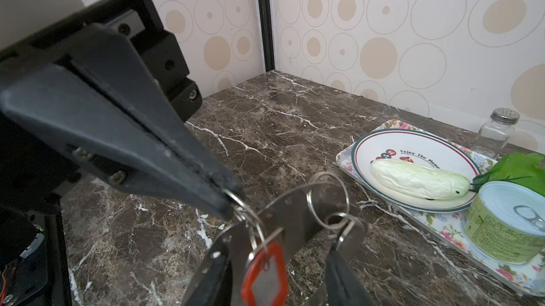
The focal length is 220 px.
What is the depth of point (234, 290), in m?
0.089
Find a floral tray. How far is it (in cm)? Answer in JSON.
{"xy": [531, 278], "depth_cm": 25.9}
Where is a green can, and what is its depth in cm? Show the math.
Position in the image: (514, 221)
Edge pixels: (492, 258), (532, 191)
Size in the image = sqrt((532 - 492)**2 + (258 - 191)**2) = 78 px
Real size ~ 9.2 cm
Distance from the camera = focal length * real size / size in the image = 220 * 9.2 / 78 = 25.9 cm
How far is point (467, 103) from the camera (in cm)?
50.8
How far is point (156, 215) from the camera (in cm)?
37.5
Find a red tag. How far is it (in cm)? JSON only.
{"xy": [264, 287], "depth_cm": 8.5}
